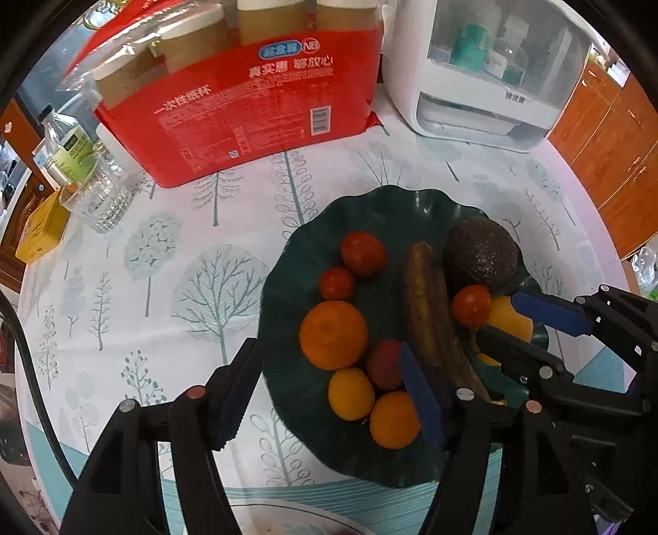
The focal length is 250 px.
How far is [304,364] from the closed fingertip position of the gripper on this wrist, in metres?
0.049

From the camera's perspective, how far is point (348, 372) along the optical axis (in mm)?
154

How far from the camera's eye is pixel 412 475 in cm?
12.9

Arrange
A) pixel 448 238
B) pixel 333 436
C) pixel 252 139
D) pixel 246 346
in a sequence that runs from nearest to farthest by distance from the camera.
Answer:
pixel 246 346 < pixel 333 436 < pixel 448 238 < pixel 252 139

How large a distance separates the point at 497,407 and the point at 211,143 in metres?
0.297

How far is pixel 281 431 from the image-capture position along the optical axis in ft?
0.540

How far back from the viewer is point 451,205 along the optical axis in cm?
20.5

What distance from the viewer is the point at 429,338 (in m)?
0.149

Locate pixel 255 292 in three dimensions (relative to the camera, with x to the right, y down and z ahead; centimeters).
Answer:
(-6.0, 1.2, 20.5)

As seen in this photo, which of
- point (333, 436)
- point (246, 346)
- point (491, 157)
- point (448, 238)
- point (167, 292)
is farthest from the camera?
point (491, 157)

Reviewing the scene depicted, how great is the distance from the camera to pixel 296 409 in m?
0.152

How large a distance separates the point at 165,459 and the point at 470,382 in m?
0.260

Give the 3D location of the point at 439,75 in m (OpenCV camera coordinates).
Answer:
(0.113, -0.206, 0.175)

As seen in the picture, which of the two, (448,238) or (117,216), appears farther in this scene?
(117,216)

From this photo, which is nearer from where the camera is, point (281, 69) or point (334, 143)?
point (281, 69)

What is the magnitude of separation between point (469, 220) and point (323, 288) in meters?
0.122

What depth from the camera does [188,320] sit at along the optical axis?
0.197 metres

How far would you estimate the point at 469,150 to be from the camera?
0.270 m

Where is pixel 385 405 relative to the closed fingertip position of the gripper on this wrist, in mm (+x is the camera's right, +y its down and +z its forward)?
(36, 43, 8)

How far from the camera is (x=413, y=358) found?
0.326 ft

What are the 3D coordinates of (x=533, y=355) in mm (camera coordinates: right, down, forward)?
(93, 35, 82)

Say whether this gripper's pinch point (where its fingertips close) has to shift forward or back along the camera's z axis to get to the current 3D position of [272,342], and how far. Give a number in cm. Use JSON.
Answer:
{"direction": "forward", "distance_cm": 3.7}

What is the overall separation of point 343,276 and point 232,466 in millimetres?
179

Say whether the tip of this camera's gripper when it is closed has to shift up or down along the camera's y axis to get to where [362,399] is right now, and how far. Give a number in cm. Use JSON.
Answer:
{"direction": "down", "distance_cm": 4.1}

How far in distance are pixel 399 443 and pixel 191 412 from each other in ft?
0.421

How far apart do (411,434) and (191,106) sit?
0.305 m

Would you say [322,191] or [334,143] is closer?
[322,191]
